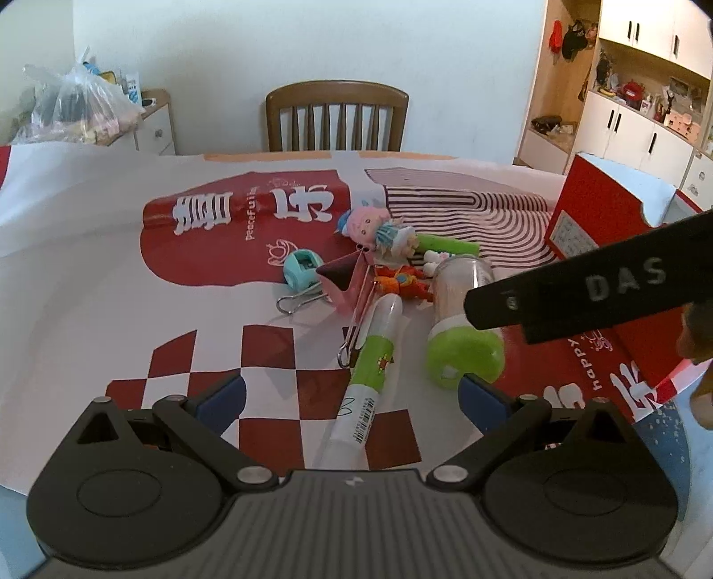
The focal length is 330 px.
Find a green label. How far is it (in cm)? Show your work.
Pixel: (377, 350)
Endpoints: (358, 357), (386, 366)
Size in the image = √((386 − 358)² + (366 − 357)²) = 29 px
Actual size ≈ 1.7 cm
Distance from the camera = focal length × actual size / size in the image = 330 × 1.7 / 29 = 19.3 cm
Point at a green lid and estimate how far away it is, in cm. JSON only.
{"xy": [459, 350], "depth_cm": 17.1}
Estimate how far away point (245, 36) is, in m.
0.75
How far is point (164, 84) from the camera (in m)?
0.78
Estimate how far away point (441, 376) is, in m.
0.18
